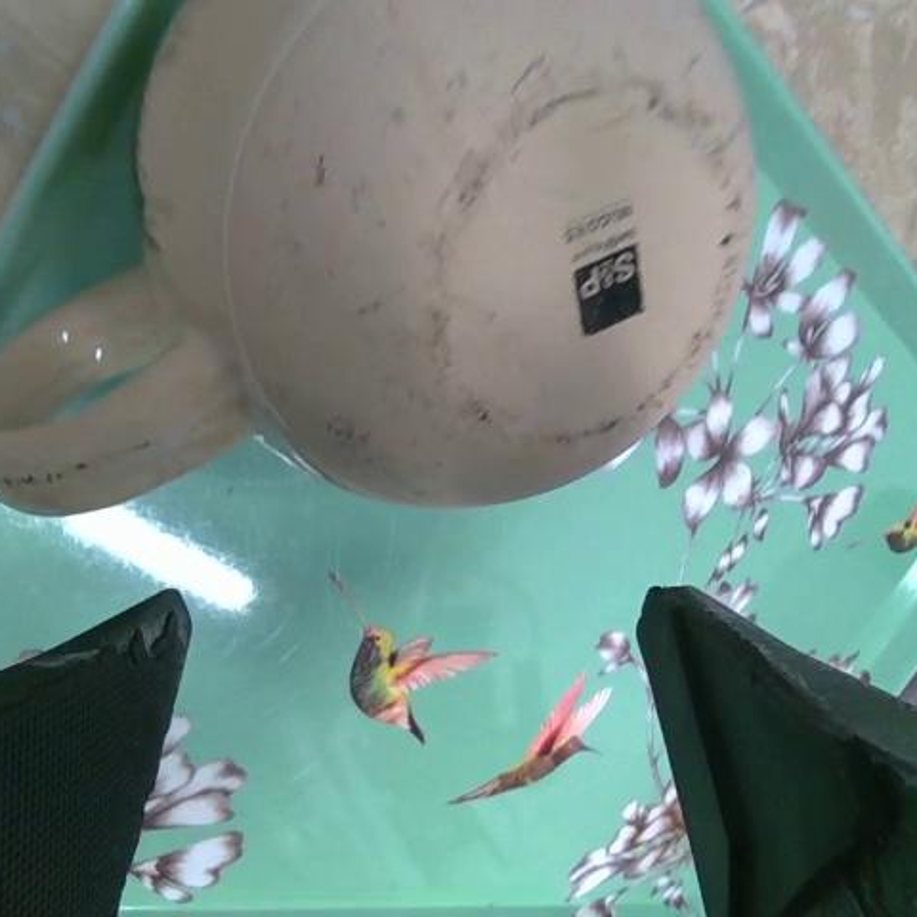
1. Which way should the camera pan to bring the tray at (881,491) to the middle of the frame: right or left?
right
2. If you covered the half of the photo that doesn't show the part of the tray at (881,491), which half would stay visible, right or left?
right
